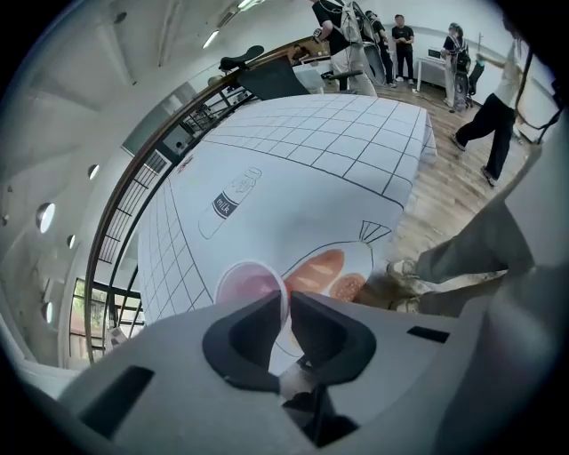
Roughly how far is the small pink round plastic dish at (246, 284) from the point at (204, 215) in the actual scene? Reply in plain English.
Looks like 25.0 centimetres.

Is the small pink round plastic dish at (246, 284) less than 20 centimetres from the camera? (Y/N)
Y

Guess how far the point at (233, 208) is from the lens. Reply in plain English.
Somewhere near 27.0 centimetres.

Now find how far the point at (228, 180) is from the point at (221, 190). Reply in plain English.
The distance is about 3.2 centimetres.

